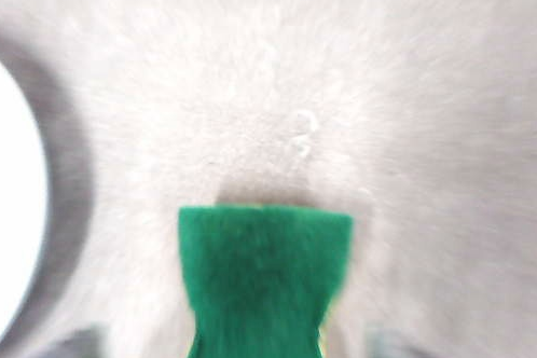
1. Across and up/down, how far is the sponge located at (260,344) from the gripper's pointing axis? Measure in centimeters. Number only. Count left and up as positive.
-0.9, -2.7
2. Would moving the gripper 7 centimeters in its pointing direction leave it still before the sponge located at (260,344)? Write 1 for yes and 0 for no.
0
